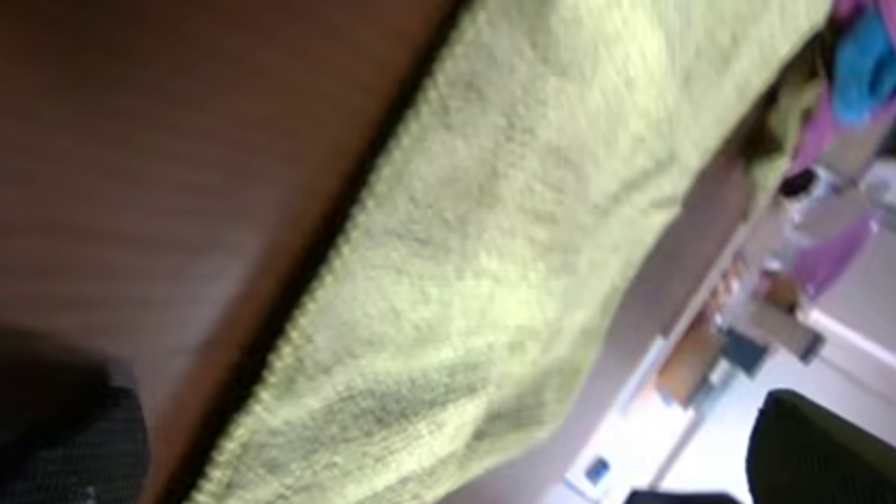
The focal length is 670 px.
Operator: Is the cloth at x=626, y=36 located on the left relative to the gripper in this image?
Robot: Nope
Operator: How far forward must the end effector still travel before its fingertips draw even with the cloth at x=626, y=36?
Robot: 4.1 in
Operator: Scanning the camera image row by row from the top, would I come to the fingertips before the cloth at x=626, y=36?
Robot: Nope
